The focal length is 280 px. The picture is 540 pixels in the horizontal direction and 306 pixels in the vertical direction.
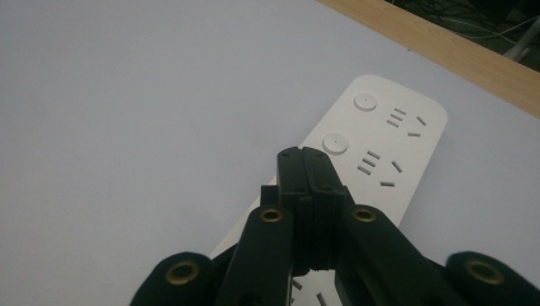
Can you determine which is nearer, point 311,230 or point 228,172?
point 311,230

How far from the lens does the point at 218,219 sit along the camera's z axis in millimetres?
170

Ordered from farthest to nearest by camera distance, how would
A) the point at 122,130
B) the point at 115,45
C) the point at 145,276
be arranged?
1. the point at 115,45
2. the point at 122,130
3. the point at 145,276

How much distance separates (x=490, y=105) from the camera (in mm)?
229

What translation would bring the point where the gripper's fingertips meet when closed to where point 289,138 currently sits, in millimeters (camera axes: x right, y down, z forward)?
(6, -17, 94)

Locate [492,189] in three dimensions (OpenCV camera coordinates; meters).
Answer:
(0.151, 0.025, 0.186)

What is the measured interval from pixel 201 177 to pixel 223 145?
1.14 inches

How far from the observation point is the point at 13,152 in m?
0.19

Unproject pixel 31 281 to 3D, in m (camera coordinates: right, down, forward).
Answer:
(-0.128, 0.069, 0.147)

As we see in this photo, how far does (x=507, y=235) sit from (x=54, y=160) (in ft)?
0.98

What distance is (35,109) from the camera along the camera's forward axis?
0.22 m

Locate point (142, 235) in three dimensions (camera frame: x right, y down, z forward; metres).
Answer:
(-0.075, 0.049, 0.163)

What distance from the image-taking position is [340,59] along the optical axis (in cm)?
26.0

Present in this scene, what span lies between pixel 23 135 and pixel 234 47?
0.18m

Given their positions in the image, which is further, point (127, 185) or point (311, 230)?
point (127, 185)

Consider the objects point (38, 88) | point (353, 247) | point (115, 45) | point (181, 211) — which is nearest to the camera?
point (353, 247)

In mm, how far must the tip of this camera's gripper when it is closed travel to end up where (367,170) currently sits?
62

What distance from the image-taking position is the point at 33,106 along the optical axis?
0.715 feet

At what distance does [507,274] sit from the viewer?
0.05 meters

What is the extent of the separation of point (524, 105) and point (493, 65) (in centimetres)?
5.8

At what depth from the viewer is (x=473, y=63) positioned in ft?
0.95

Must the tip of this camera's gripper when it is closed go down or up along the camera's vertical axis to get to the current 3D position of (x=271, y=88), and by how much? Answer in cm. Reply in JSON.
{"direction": "up", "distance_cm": 6.1}

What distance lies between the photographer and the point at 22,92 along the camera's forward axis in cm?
22.6

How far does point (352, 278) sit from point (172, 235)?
126 millimetres

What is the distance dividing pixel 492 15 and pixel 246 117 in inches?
71.11

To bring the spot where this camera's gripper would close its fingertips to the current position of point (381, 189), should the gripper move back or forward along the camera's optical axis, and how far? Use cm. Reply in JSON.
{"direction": "forward", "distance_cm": 3.6}

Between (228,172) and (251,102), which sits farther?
(251,102)
